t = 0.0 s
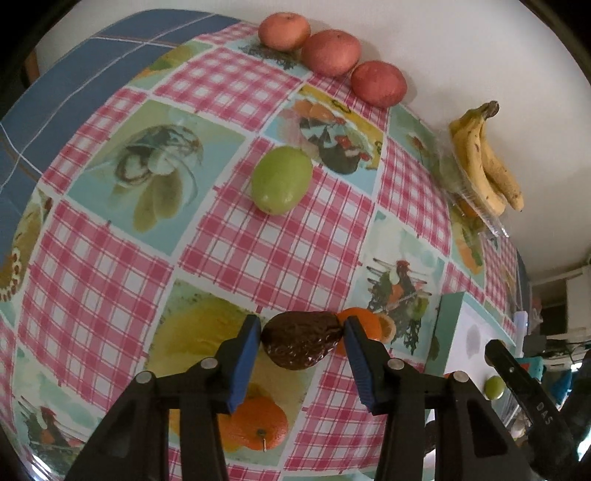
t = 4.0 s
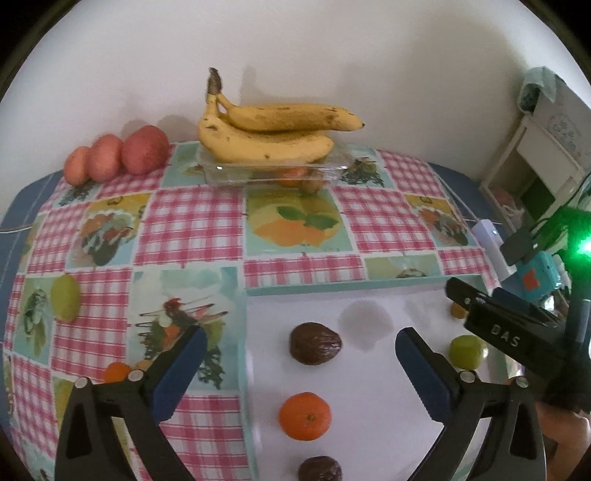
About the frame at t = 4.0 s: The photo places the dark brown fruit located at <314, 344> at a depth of sixteen centimetres.
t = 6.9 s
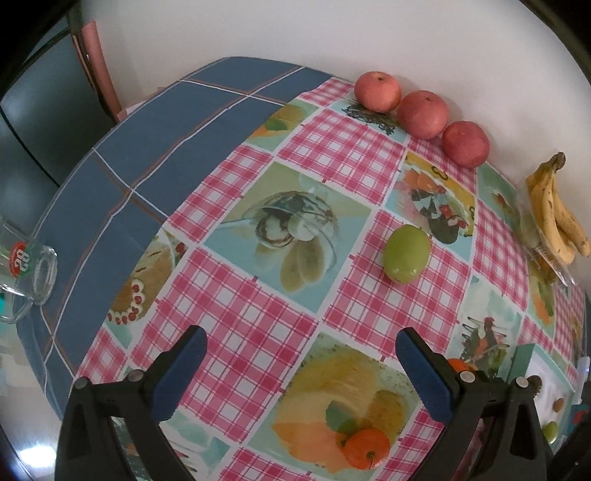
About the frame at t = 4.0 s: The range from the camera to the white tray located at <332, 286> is nineteen centimetres.
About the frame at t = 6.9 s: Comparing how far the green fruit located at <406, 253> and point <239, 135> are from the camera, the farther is point <239, 135>.
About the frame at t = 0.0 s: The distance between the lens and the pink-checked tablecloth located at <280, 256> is sixteen centimetres.
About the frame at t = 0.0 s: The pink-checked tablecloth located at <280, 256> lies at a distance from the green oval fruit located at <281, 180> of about five centimetres.
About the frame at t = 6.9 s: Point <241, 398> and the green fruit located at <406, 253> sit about seventeen centimetres from each other.
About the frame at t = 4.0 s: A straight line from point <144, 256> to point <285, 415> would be twenty centimetres long.
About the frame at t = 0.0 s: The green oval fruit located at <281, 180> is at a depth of thirteen centimetres.
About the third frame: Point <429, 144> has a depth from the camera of twenty-six centimetres.
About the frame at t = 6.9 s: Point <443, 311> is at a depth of eighteen centimetres.
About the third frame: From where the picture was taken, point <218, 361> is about fifteen centimetres away.
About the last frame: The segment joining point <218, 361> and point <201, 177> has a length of eighteen centimetres.
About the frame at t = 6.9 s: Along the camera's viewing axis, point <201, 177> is twenty-one centimetres out.
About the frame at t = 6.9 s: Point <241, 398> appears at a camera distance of fifteen centimetres.
